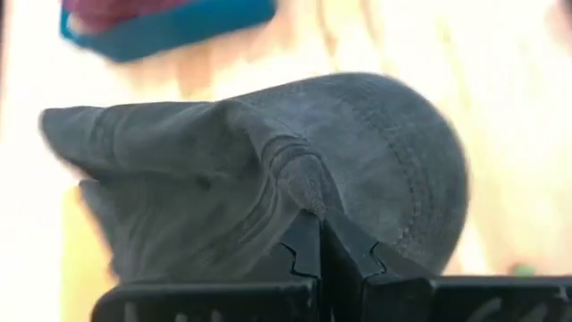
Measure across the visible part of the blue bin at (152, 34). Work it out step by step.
Physical size ≈ 21.4 cm
Opposite edges: (64, 37), (253, 25)
Size in the image = √((253 - 64)² + (37 - 25)²) = 189 px
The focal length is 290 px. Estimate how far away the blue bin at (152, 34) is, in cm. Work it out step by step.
Distance from the camera = focal length · physical size / size in the image = 290 · 21.4 / 189 = 32.8 cm
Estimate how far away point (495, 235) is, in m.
0.256
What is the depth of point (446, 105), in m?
0.288
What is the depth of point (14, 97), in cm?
41.4
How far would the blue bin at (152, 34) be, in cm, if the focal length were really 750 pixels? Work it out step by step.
Distance from the camera = focal length · physical size / size in the image = 750 · 21.4 / 189 = 84.9 cm
